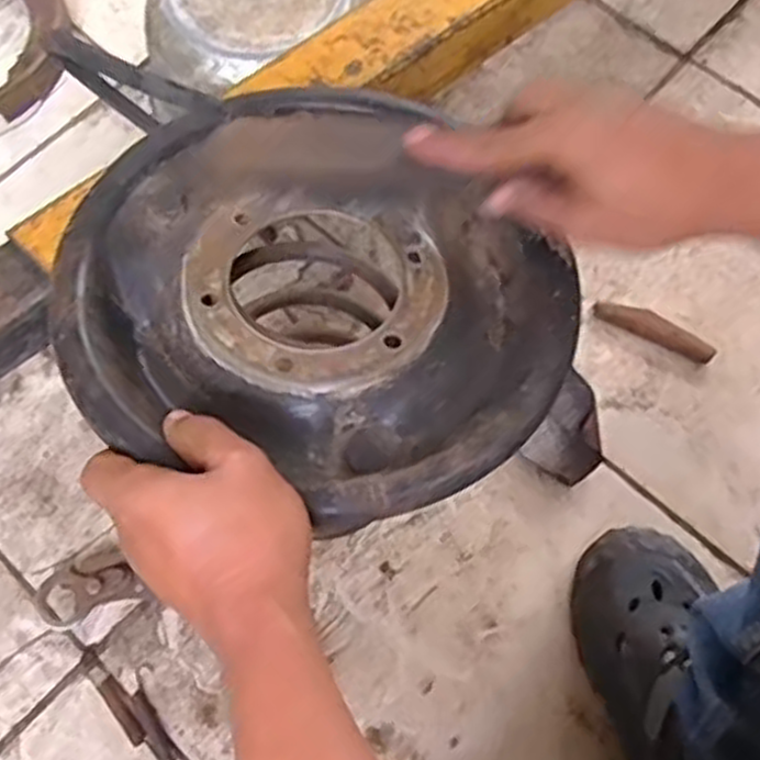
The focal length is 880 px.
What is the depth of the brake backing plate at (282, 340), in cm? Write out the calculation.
Edge pixels: (48, 310), (579, 310)
Real size ≈ 28.0 cm
Size in the image = 579 − 48 = 531 px
Distance = focal length × real size ÷ size in the image = 880 × 28.0 ÷ 531 = 46.4 cm
